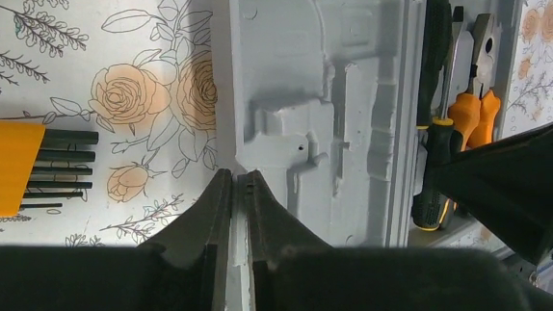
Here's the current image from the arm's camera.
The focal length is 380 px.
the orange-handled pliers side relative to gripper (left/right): right
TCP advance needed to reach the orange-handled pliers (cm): 10
